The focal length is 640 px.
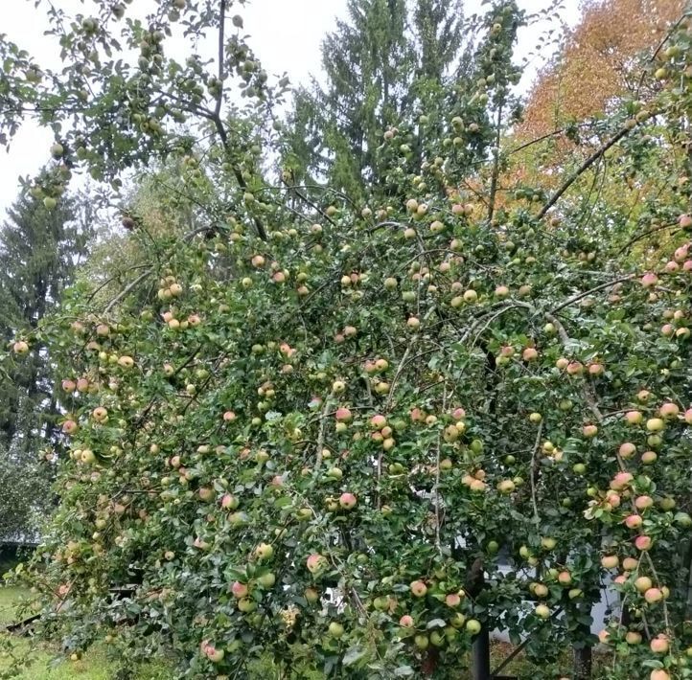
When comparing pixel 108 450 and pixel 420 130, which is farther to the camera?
pixel 420 130

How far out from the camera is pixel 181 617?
1.99m

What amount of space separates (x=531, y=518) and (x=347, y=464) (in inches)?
24.9

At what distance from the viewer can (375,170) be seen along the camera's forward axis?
40.8 feet

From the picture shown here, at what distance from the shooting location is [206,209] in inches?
110

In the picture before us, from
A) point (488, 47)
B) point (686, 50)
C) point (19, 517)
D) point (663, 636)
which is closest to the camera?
point (663, 636)

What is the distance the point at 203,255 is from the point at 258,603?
1563mm

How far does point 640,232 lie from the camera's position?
3.21m

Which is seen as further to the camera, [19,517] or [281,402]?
[19,517]

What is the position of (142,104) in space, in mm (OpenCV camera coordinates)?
(-744, -859, 2320)

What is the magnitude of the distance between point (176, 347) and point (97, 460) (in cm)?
53

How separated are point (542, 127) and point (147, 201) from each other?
702cm

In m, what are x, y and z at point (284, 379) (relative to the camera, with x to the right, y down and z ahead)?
(-0.23, 0.15, 2.35)

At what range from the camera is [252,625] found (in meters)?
1.48

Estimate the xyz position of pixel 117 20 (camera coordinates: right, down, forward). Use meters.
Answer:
(-0.86, -1.20, 2.38)

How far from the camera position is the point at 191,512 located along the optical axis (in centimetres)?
248

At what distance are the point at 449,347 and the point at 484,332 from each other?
408mm

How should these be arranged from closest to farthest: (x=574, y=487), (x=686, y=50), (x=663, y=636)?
1. (x=663, y=636)
2. (x=686, y=50)
3. (x=574, y=487)

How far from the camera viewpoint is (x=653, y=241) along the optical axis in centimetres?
326

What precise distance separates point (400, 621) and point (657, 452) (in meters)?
0.93

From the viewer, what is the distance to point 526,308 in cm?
208

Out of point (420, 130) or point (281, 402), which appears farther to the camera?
point (420, 130)

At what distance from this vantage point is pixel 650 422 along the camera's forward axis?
1.62m
